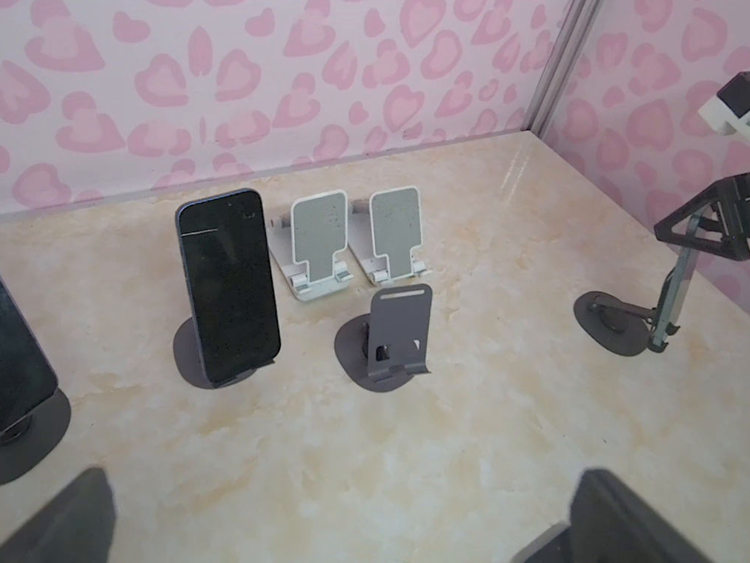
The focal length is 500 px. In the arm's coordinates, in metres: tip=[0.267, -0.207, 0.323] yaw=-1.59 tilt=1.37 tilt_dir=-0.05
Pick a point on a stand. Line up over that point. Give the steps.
Stand: at (21, 446)
Going straight down, the gripper lands: below the image
Gap right in the image: about -0.199 m
Gap up in the image: about 0.159 m
Image right, in the arm's axes = (cos(yaw), sin(yaw)) = (cos(-1.59), sin(-1.59)) = (-0.019, -1.000)
Image up, in the arm's axes = (-sin(yaw), cos(yaw)) = (1.000, -0.019)
Move = gap right * image right + gap up * image up = -0.199 * (-0.019, -1.000) + 0.159 * (1.000, -0.019) = (0.163, 0.196) m
Target = tip + move = (0.267, -0.207) + (0.163, 0.196) = (0.430, -0.011) m
Distance to move = sqrt(0.163^2 + 0.196^2) = 0.255 m
Lined up before moving (within 0.02 m)? 0.255 >= 0.02, so no
